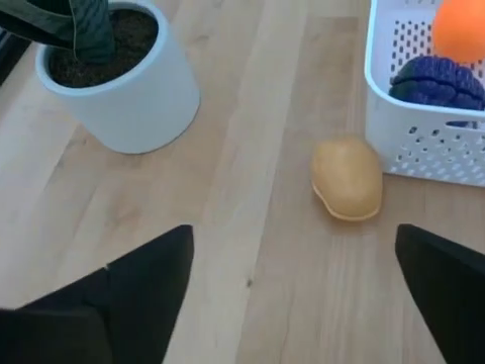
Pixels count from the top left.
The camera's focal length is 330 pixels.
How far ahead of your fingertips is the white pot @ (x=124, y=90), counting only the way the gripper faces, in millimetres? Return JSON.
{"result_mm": 126}
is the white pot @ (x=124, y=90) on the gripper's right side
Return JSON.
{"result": false}
